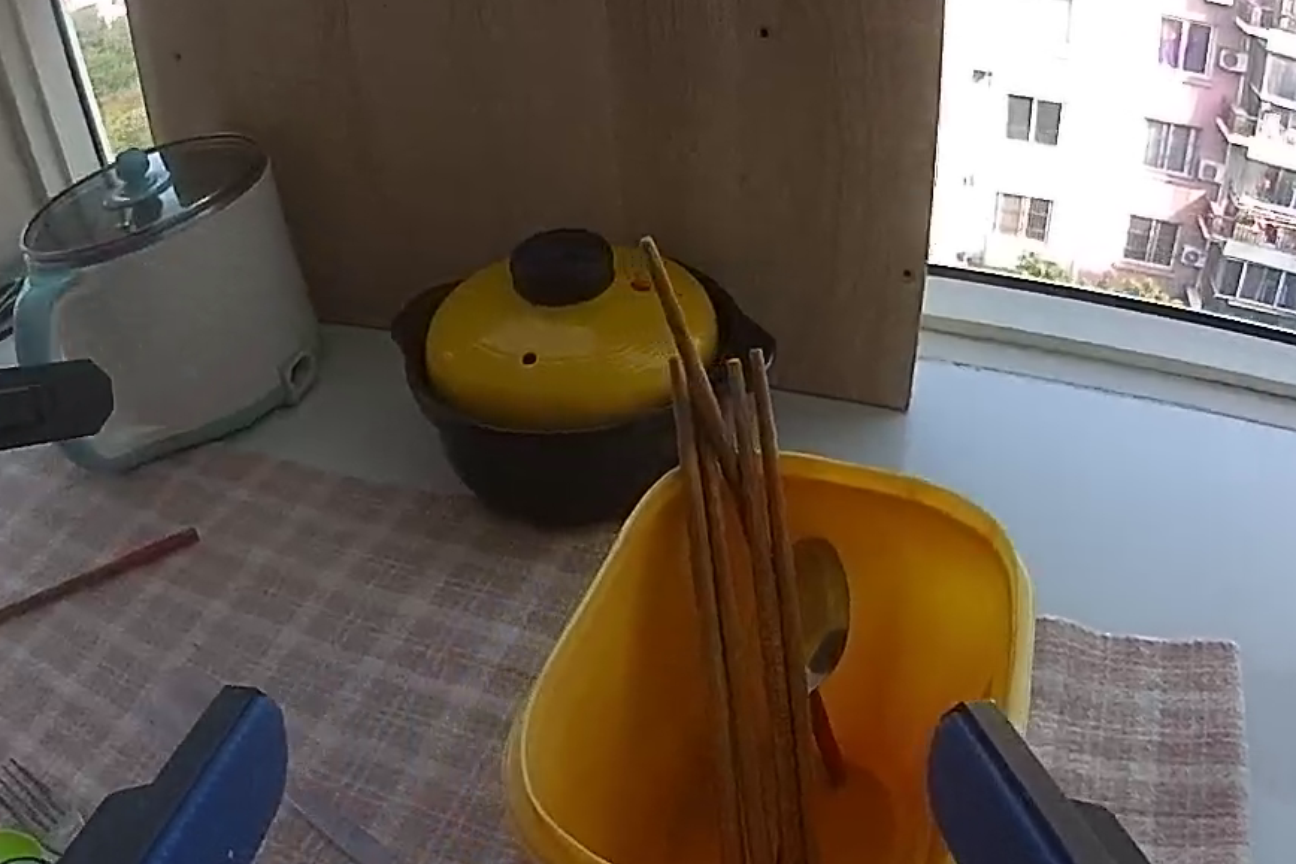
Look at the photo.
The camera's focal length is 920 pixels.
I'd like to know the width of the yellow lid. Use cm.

11.9cm

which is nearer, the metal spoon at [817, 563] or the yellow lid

the metal spoon

